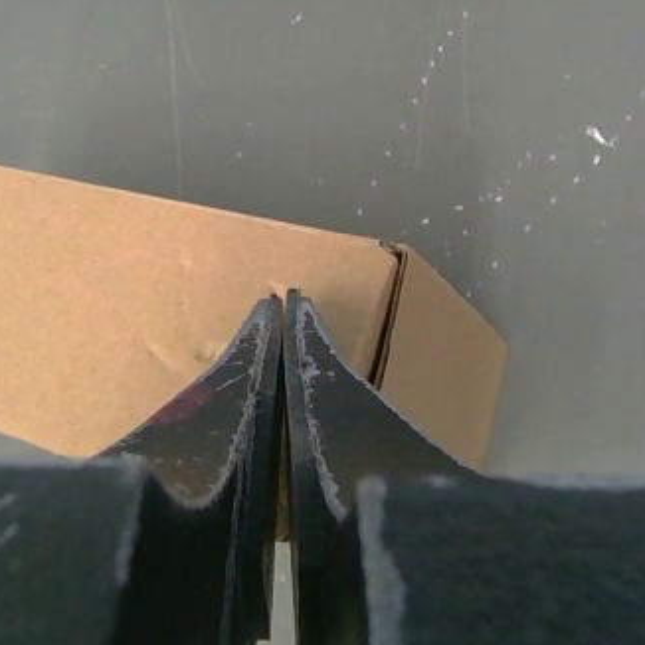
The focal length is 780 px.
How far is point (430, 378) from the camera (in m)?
0.216
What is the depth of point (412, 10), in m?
0.376
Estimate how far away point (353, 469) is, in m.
0.074
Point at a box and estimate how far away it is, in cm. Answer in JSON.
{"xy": [48, 309], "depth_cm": 19.4}
